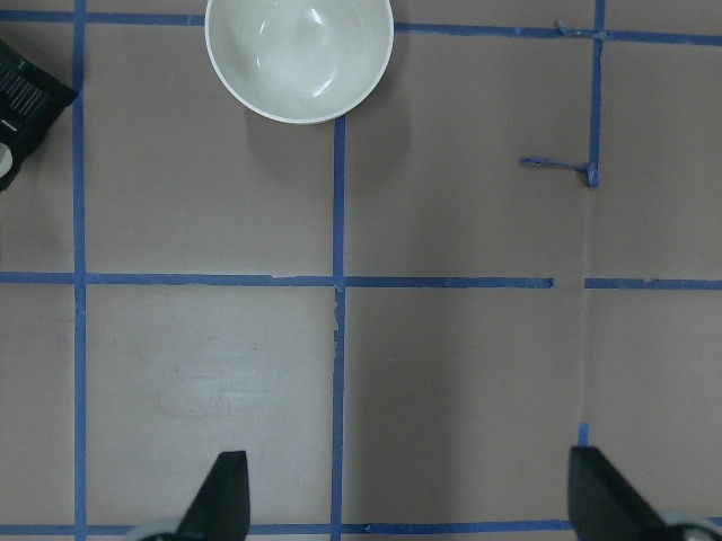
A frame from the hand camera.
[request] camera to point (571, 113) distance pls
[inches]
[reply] It's 20 in away.
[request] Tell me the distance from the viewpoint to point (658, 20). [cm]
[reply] Point (658, 20) sits about 50 cm away.
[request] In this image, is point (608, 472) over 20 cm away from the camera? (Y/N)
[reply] N.
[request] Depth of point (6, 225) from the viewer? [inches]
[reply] Depth: 19 in.
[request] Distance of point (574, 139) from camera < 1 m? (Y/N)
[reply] Y.
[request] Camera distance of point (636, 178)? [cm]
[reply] Its depth is about 51 cm.
